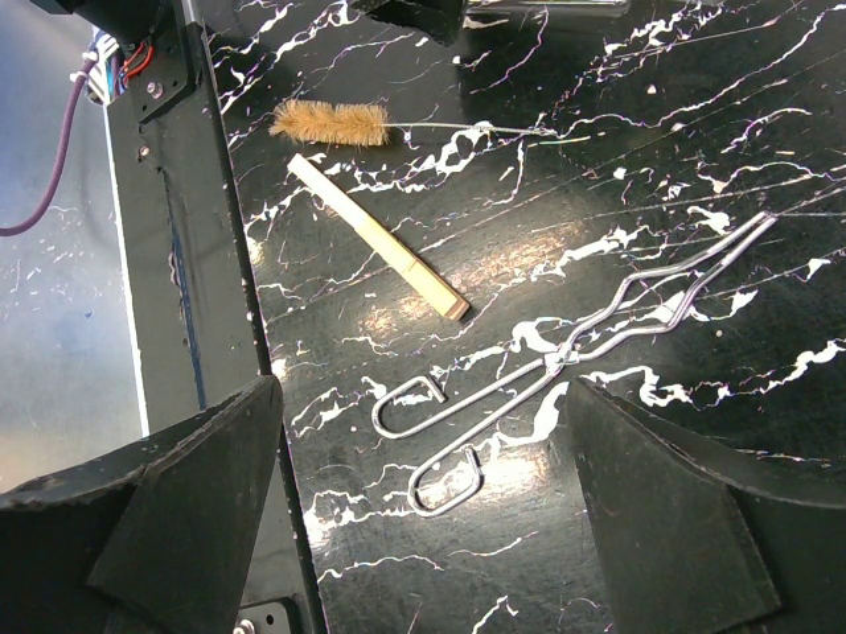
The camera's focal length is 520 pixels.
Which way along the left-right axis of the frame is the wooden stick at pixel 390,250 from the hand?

left

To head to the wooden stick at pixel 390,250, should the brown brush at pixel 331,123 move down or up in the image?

down

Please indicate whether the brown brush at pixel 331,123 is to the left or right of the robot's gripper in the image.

left

